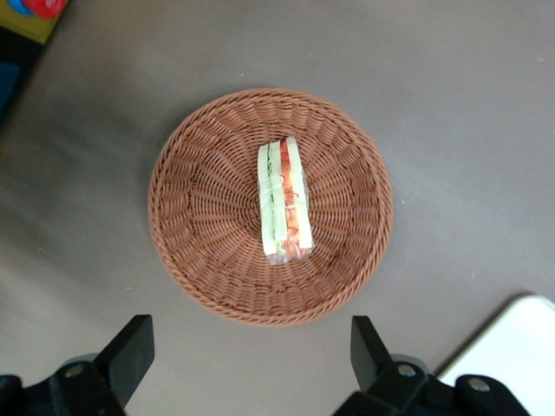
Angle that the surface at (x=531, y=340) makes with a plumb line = 88°
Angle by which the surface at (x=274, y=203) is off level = 45°
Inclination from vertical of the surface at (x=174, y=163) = 31°
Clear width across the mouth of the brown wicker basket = 0.275 m
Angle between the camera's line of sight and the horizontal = 78°
